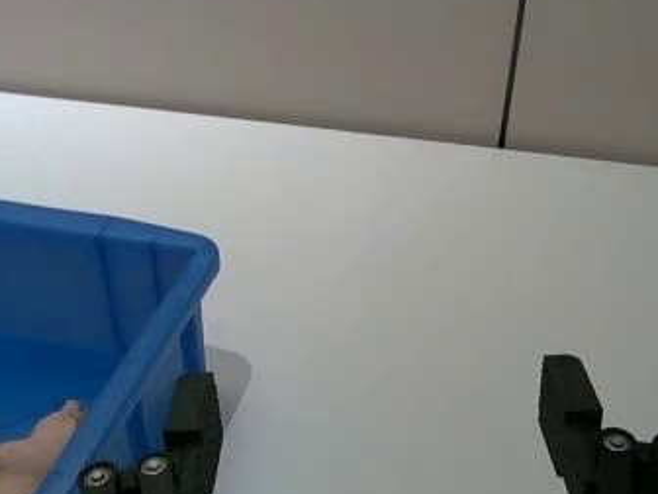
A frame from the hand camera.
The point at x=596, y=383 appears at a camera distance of 36 cm.
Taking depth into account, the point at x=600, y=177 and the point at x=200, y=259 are 30 cm apart.
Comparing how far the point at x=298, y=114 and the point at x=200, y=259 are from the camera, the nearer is the point at x=200, y=259.
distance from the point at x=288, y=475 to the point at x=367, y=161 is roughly 25 cm
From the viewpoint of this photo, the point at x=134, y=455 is 28 cm away.
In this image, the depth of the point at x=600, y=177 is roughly 50 cm.
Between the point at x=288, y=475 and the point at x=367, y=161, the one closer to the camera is the point at x=288, y=475.
